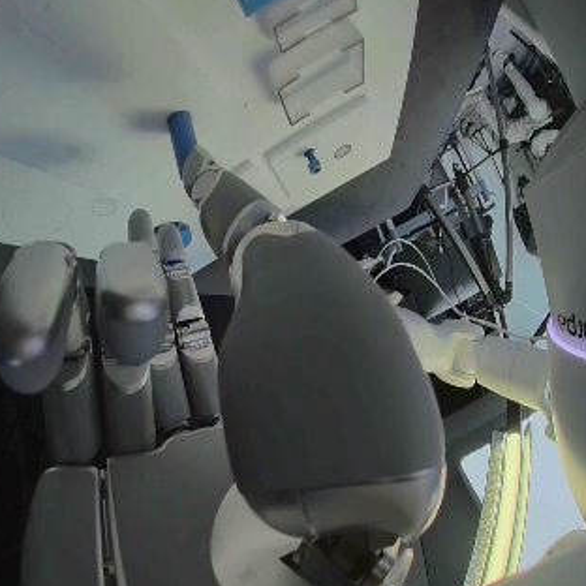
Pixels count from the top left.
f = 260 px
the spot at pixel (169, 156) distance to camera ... 0.176 m
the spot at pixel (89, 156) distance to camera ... 0.129 m
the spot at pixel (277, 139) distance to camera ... 0.225 m
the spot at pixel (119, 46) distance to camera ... 0.085 m
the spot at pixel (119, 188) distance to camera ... 0.174 m
